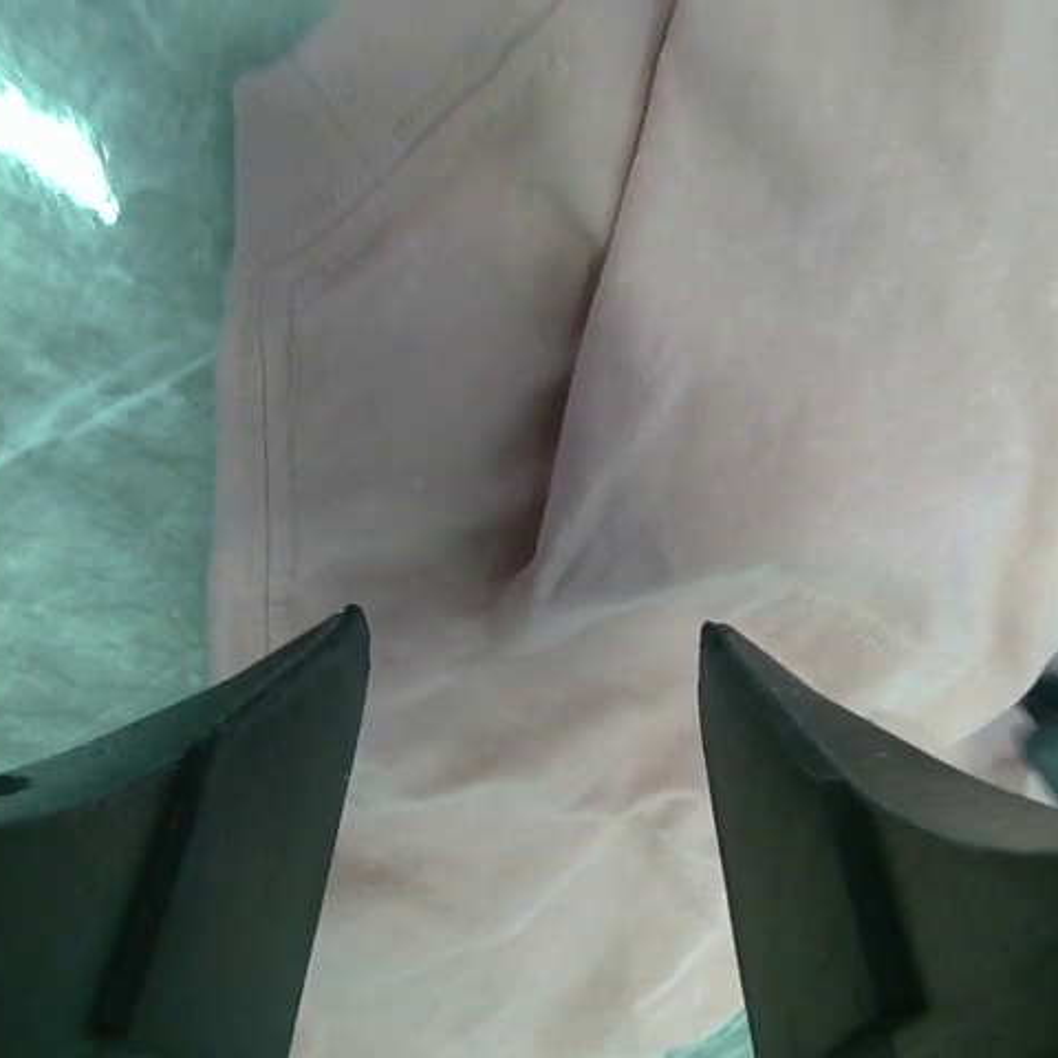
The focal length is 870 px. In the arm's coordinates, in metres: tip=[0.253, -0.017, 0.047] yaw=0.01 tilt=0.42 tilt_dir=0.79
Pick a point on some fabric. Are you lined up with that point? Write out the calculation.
Fabric: at (829, 329)
Where the gripper would land: (479, 513)
Error right in the image ≈ 0.070 m
Error up in the image ≈ 0.037 m
Image right, in the arm's axes = (cos(yaw), sin(yaw)) = (cos(0.01), sin(0.01)) = (1.000, 0.010)
Image up, in the arm's axes = (-sin(yaw), cos(yaw)) = (-0.010, 1.000)
Move = error right × image right + error up × image up = 0.070 × (1.000, 0.010) + 0.037 × (-0.010, 1.000) = (0.070, 0.038) m
Goal = tip + move = (0.253, -0.017) + (0.070, 0.038) = (0.323, 0.021) m
Length of the move = √(0.070² + 0.038²) = 0.080 m
Lined up (within 0.02 m)? 0.080 ≥ 0.02, so no
